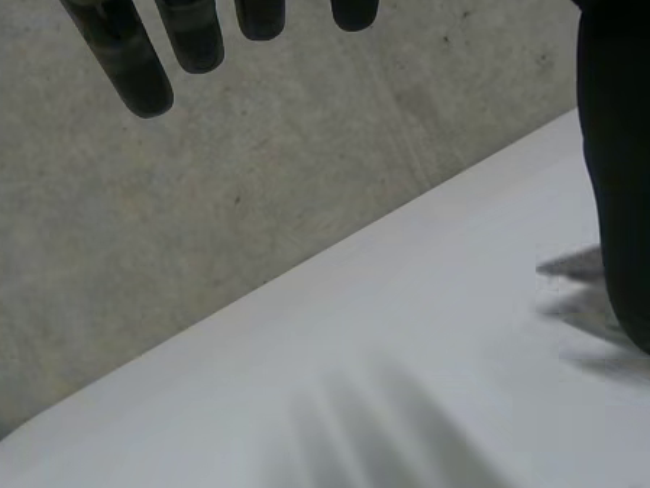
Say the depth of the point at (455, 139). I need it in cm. Estimated at 69 centimeters.
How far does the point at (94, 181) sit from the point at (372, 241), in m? 0.30 meters
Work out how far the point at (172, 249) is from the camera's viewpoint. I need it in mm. Depth: 645 millimeters.
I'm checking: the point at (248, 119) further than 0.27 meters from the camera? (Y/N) Y
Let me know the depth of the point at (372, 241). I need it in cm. It's about 61 centimeters away.
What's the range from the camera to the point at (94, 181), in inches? About 24 inches.
